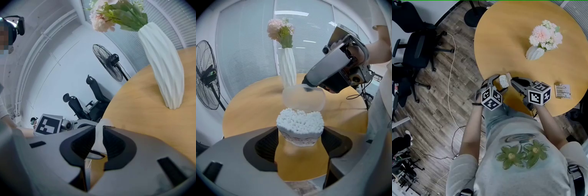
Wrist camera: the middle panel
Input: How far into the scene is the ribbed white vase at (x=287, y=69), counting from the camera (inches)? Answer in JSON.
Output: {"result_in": 8.8}
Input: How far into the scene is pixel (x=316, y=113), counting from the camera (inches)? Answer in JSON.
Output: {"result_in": 3.0}
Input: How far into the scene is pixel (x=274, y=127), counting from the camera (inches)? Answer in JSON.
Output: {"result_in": 3.2}
